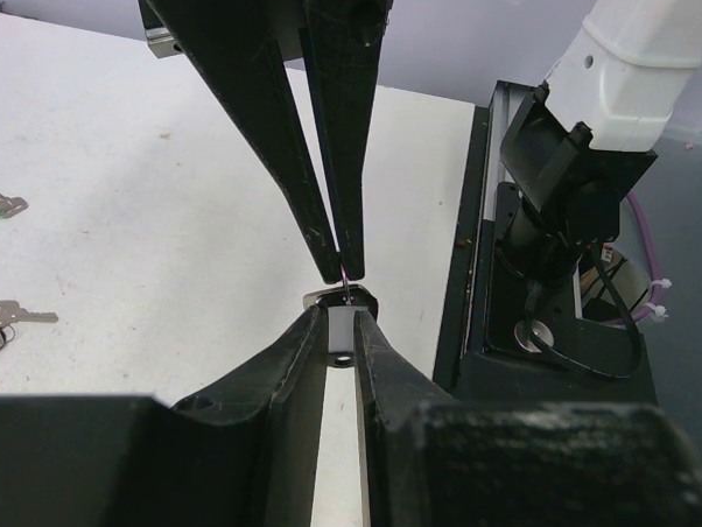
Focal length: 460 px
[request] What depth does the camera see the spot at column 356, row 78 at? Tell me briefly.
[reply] It's about 10.8 cm away.
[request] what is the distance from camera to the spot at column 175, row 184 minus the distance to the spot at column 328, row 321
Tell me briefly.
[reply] 29.1 cm behind.
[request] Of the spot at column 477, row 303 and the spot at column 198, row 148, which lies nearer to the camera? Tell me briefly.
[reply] Pretty sure it's the spot at column 477, row 303.
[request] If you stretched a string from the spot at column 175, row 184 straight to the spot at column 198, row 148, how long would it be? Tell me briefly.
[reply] It comes to 5.8 cm.
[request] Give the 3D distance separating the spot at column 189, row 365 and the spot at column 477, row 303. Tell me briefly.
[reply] Just about 22.2 cm.
